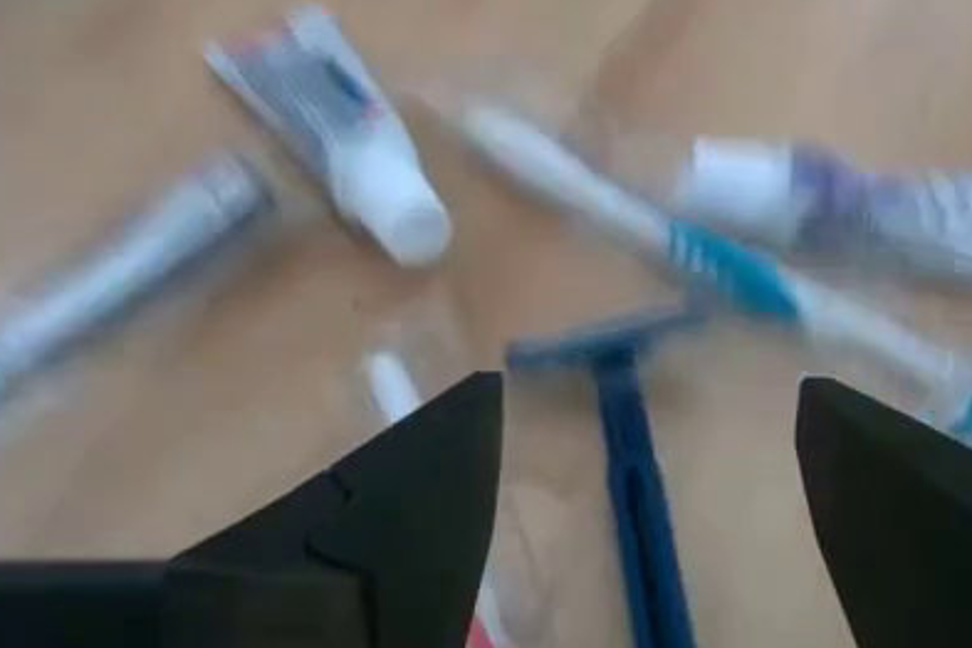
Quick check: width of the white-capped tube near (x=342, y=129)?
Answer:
2.4cm
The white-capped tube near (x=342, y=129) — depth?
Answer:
17.7cm
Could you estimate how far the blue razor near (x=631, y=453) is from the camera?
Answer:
15.7cm
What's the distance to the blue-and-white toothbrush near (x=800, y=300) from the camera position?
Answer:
17.2cm
